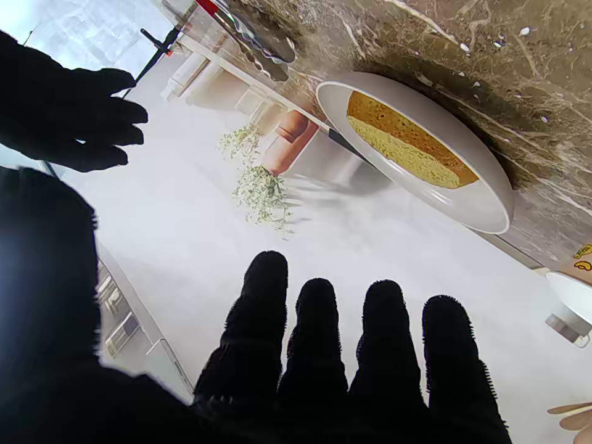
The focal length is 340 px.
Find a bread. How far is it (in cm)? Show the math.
Location: (390, 133)
Edges: (348, 107), (468, 183)
Size in the image = √((468 − 348)² + (183 − 107)²) = 142 px
True size ≈ 14.5 cm
Distance = focal length × true size / size in the image = 340 × 14.5 / 142 = 34.7 cm
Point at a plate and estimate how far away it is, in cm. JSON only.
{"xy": [478, 204], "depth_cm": 34.8}
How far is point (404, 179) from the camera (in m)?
0.48
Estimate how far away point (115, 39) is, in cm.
205.8
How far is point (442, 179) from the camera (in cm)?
33.8
